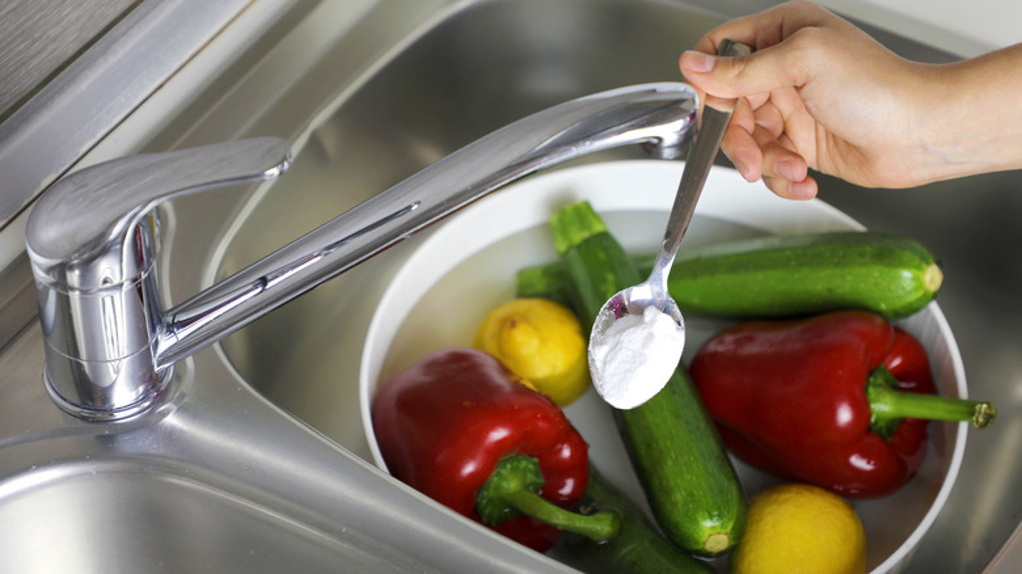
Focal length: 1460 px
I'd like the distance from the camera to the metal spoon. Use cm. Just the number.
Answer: 56.7
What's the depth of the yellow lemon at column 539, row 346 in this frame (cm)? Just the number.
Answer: 66.8
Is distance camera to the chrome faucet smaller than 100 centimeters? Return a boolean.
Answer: true
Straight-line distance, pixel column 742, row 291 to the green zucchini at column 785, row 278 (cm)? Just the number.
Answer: 2.2
